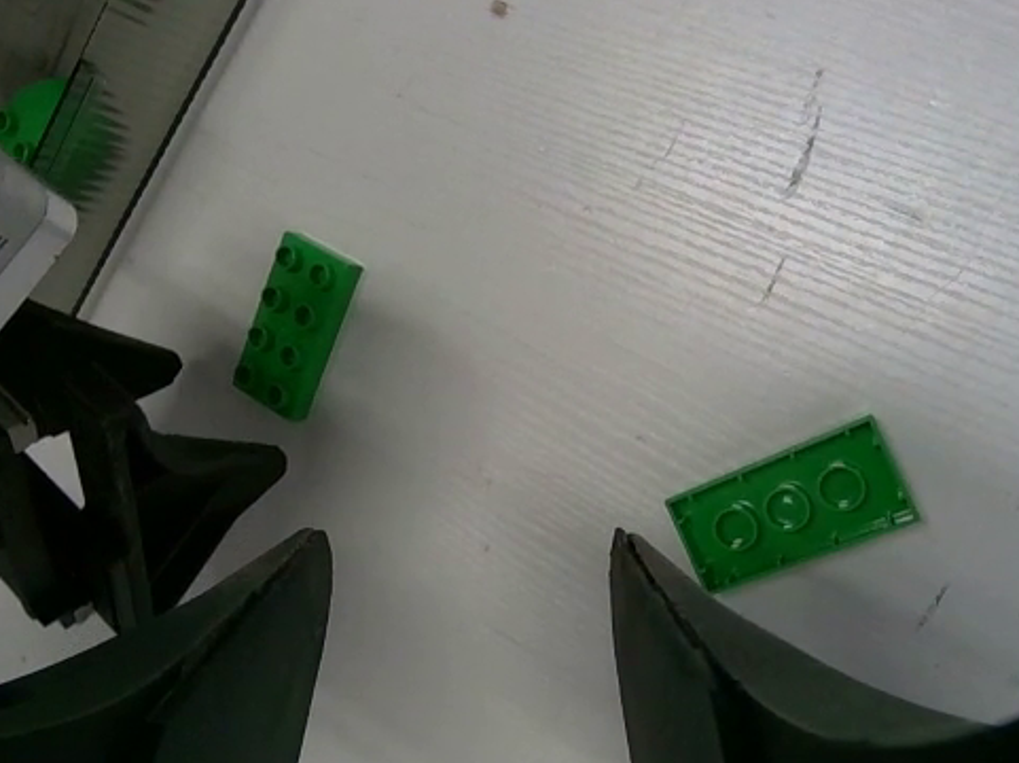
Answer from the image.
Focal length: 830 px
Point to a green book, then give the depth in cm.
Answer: Not visible.
Give a pixel on a studded green brick, and its distance along the optical axis in cm.
Answer: (x=297, y=323), 30.3 centimetres
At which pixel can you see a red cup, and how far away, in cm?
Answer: Not in frame.
